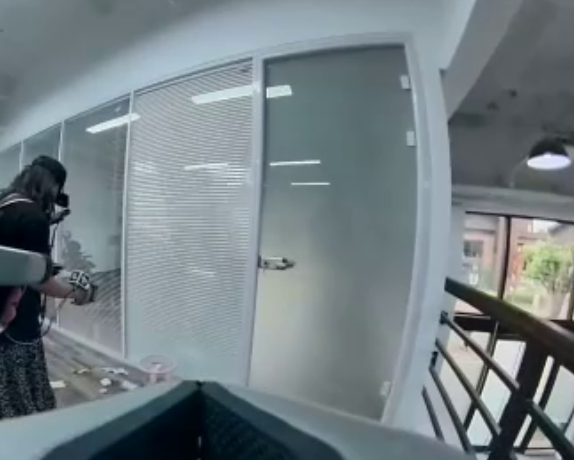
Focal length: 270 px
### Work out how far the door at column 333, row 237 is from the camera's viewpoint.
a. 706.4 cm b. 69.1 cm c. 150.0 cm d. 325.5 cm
c

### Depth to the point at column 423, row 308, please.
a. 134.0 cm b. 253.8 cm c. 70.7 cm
a

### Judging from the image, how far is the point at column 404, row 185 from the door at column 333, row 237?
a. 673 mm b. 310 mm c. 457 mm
c

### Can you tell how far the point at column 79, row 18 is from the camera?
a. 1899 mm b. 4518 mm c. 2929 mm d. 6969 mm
a

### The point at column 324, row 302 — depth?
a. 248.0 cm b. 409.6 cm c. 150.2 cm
c

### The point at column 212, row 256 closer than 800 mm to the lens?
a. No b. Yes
a

